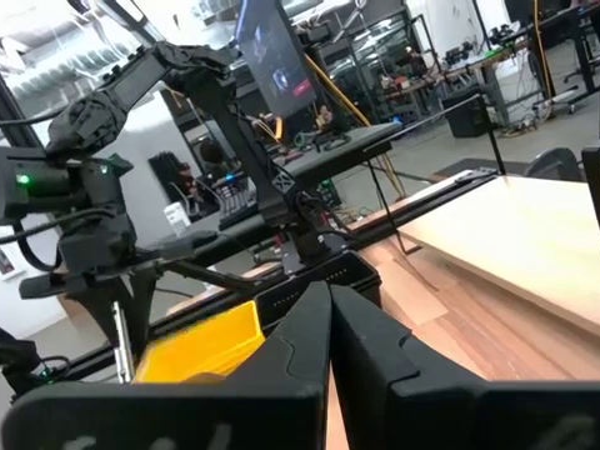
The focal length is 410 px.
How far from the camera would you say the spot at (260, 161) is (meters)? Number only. 0.694
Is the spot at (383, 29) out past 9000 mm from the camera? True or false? false
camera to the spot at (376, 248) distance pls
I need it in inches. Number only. 28.7
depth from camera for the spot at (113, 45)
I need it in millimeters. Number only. 3962
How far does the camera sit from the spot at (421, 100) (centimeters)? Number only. 408.2
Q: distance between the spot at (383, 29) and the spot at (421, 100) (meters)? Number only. 0.805
